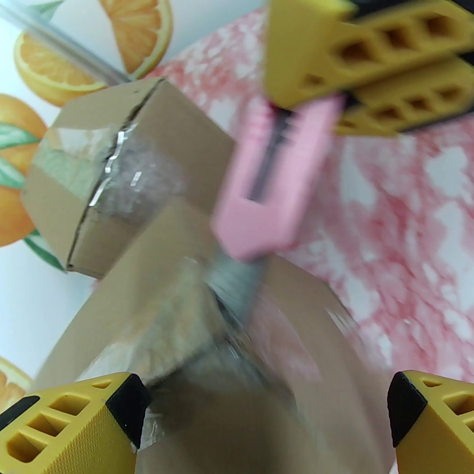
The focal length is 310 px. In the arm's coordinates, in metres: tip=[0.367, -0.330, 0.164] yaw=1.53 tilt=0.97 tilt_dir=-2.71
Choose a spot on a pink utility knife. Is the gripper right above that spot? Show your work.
Pink utility knife: at (272, 185)
Where the gripper would land: (247, 382)
Gap right in the picture ≈ 0.021 m
Gap up in the picture ≈ 0.053 m
Picture right, in the arm's axes = (cos(yaw), sin(yaw)) = (cos(1.53), sin(1.53)) = (0.041, 0.999)
Picture up, in the arm's axes = (-sin(yaw), cos(yaw)) = (-0.999, 0.041)
Move = gap right × picture right + gap up × picture up = 0.021 × (0.041, 0.999) + 0.053 × (-0.999, 0.041) = (-0.052, 0.023) m
Goal = tip + move = (0.367, -0.330) + (-0.052, 0.023) = (0.315, -0.307) m
Distance to move = √((-0.052)² + 0.023²) = 0.057 m
Lined up (within 0.02 m)? 0.057 ≥ 0.02, so no
